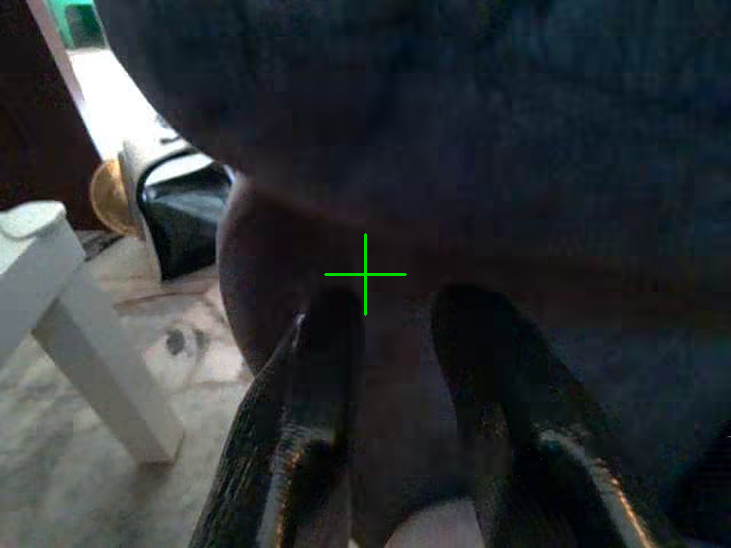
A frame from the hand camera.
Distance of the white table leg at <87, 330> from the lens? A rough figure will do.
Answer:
43 centimetres
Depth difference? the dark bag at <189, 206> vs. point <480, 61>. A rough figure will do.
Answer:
70 centimetres
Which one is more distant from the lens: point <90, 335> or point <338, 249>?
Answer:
point <90, 335>
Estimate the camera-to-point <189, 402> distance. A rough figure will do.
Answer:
67 centimetres
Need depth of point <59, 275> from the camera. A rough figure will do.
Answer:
39 centimetres
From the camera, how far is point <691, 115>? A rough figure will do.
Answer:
6 centimetres
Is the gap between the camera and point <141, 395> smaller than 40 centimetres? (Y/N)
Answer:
N
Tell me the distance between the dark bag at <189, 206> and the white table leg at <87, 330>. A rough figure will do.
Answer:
38 centimetres
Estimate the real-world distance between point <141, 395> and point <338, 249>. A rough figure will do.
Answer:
50 centimetres
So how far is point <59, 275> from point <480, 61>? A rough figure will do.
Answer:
43 centimetres
